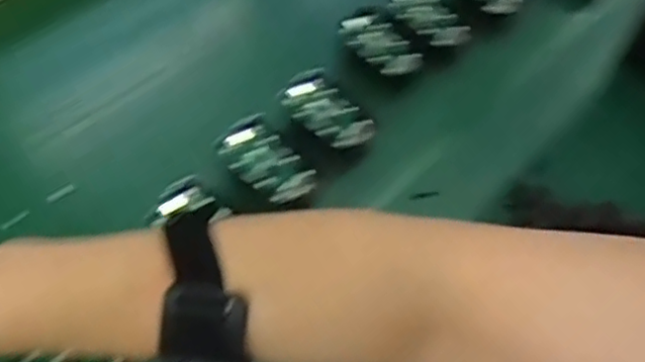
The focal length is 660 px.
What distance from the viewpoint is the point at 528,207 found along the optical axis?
0.503m

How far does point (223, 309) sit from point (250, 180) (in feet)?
0.658

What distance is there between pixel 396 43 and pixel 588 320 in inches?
13.66

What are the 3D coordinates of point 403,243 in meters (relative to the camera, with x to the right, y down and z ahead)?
(0.034, 0.027, 0.283)

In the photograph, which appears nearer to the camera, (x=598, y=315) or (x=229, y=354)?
(x=598, y=315)

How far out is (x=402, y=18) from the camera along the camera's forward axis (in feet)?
1.887

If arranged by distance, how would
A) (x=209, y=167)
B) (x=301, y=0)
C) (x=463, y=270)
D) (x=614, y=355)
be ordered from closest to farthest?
(x=614, y=355), (x=463, y=270), (x=209, y=167), (x=301, y=0)

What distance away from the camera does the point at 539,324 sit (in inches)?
9.95

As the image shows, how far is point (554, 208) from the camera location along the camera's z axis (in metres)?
0.494

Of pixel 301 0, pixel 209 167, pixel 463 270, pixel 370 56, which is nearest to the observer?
pixel 463 270

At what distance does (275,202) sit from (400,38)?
192 millimetres

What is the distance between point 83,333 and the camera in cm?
28.3

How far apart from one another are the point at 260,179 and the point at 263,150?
2.4 cm

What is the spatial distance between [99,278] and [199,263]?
45mm

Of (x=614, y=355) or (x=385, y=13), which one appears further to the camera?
(x=385, y=13)

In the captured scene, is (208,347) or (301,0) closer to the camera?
(208,347)

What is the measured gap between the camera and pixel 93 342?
11.14 inches

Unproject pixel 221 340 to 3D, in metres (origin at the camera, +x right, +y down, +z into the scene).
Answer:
(-0.043, 0.067, 0.279)

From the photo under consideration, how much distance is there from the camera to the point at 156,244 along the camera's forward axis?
28.9 cm

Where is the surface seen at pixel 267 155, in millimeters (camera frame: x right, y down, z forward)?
(-40, -18, 482)

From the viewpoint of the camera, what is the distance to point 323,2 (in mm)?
1776

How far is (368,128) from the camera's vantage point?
51.6cm

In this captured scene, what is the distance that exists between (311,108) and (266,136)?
0.149 ft
